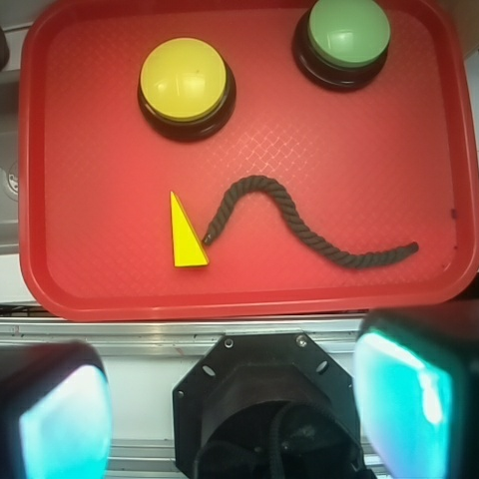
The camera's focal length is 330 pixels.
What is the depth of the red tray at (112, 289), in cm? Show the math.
Actual span ≈ 41.4 cm
Edge pixels: (19, 161), (475, 161)
Span in the image = 475 - 19 = 456 px
Depth = focal length × actual span / span in the image = 330 × 41.4 / 456 = 30.0 cm
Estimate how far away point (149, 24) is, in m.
0.303
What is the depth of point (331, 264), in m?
0.295
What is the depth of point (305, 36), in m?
0.280
